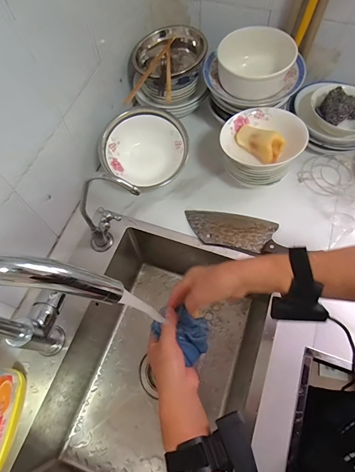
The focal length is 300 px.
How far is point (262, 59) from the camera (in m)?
0.578
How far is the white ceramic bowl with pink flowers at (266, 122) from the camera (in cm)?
56.4
